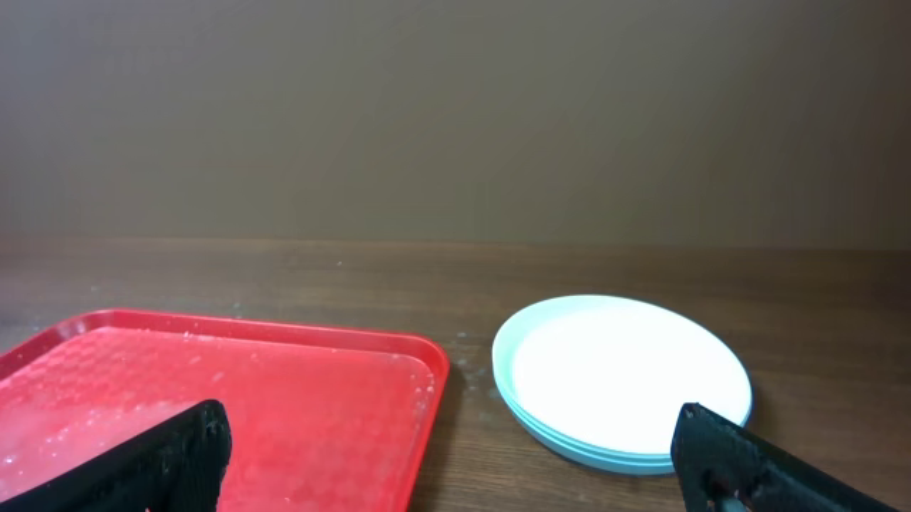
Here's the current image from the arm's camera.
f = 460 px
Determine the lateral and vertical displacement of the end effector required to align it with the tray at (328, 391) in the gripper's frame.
Left by 10.2 centimeters and down by 18.8 centimeters.
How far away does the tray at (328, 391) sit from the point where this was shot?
37.7 centimeters.
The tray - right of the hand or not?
No.
